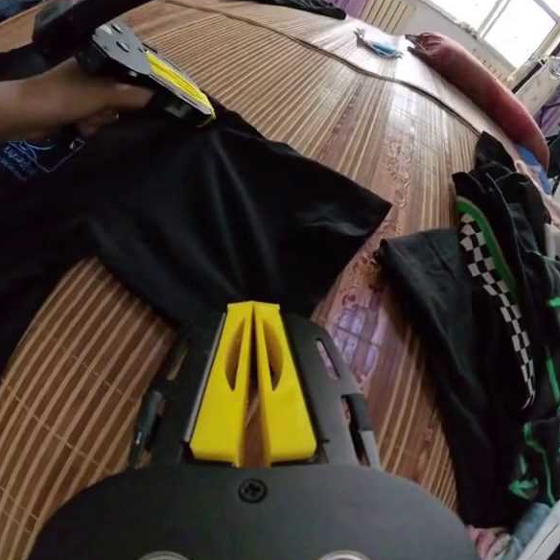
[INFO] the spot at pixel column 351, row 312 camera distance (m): 0.241
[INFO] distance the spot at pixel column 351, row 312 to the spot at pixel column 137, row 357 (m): 0.189
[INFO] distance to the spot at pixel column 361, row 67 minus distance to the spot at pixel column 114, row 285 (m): 0.368
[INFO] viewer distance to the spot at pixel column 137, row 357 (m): 0.200
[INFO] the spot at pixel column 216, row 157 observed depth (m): 0.296
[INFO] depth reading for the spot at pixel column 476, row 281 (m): 0.300
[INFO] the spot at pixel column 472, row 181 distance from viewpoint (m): 0.357
